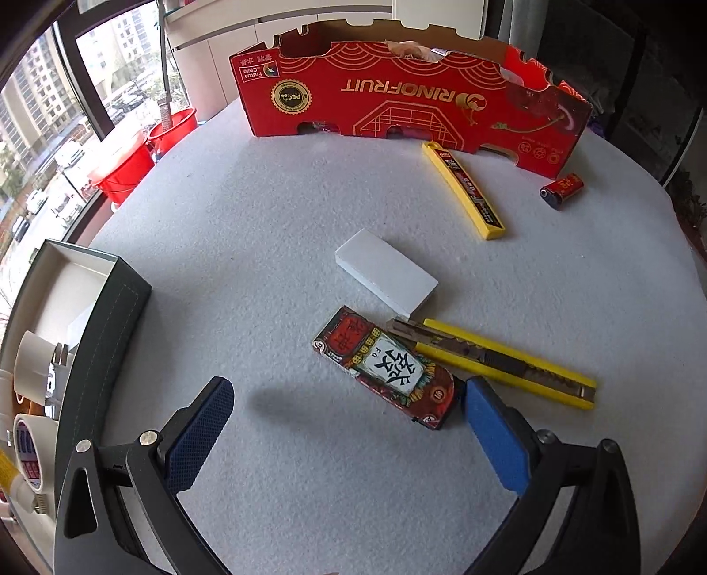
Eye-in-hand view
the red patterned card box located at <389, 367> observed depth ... 10.7 centimeters
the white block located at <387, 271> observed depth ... 12.8 centimeters
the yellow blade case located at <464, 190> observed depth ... 15.4 centimeters
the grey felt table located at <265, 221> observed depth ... 16.1 centimeters
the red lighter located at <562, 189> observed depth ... 15.6 centimeters
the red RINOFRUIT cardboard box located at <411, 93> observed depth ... 15.2 centimeters
